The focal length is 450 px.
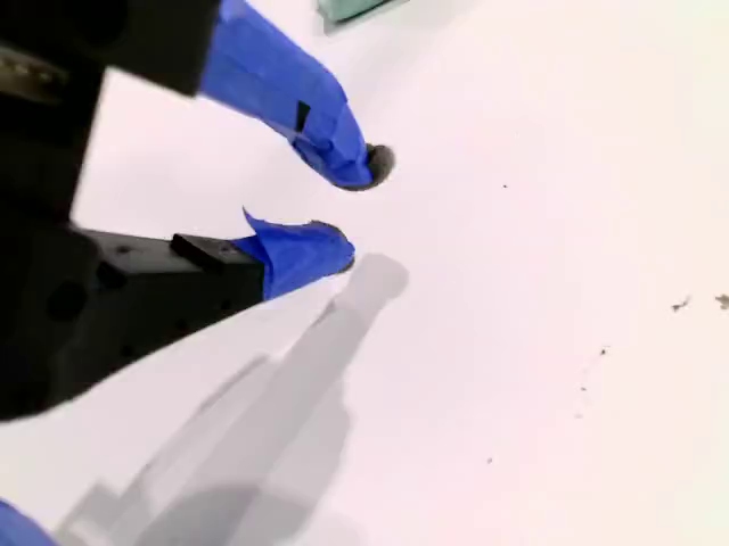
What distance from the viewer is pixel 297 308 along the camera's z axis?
0.488ft

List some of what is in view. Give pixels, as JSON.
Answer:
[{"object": "tshirt", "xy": [354, 10]}]

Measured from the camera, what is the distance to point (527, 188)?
0.463 ft
